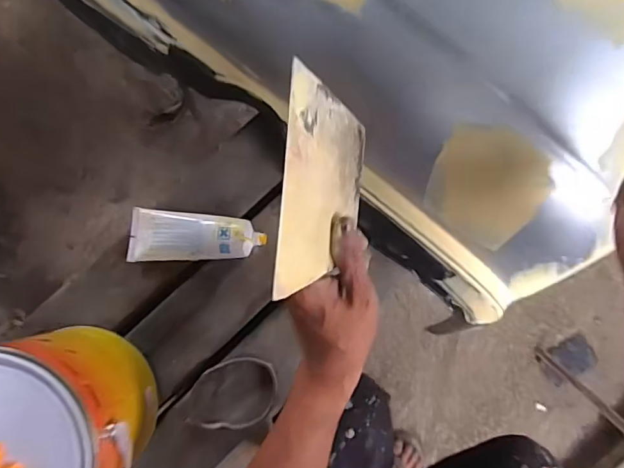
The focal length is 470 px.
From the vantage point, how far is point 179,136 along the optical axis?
3.839 ft

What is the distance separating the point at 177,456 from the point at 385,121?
15.39 inches

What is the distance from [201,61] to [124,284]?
24.3 centimetres

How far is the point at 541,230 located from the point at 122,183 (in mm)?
986

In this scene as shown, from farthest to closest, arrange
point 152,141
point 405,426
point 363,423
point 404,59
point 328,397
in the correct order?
point 152,141
point 405,426
point 363,423
point 404,59
point 328,397

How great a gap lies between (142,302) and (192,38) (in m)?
0.272

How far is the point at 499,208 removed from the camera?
435 mm

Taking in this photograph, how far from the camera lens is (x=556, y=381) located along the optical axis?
1.018 meters

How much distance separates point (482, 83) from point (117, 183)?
3.195 feet

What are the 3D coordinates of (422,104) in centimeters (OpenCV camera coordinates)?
(9.5, -11.1, 40.5)

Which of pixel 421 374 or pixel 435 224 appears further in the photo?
pixel 421 374

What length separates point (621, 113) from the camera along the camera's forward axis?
394 mm

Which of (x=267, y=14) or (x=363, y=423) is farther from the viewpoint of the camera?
(x=363, y=423)

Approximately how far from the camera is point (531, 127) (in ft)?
1.301

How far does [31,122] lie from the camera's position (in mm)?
1158

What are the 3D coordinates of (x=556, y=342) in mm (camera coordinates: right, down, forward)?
(541, 240, 1047)

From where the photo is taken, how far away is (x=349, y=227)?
1.074 feet

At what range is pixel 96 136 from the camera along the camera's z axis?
1.165 metres

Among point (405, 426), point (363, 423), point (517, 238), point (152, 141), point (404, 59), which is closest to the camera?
point (404, 59)

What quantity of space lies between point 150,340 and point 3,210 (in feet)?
2.909

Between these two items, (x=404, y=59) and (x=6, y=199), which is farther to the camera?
(x=6, y=199)

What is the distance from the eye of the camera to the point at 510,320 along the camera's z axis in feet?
3.434

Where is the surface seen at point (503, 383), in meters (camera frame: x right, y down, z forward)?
(0.422, 0.331, 1.043)
